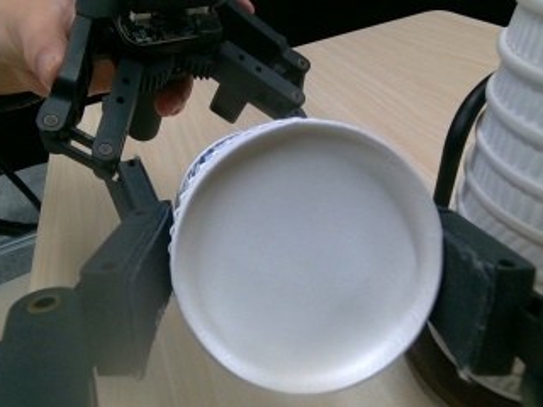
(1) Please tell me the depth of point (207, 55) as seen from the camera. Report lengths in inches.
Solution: 7.0
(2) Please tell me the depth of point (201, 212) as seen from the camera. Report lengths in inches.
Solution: 3.0
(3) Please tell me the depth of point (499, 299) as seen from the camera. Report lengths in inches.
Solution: 2.7
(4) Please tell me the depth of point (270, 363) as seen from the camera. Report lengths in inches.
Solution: 3.1
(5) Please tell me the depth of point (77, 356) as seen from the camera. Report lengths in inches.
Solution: 2.0
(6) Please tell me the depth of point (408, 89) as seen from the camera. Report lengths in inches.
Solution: 16.2
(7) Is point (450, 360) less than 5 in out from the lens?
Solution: no
